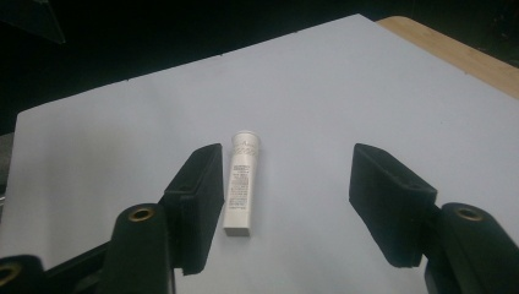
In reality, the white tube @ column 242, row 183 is 2 centimetres wide.
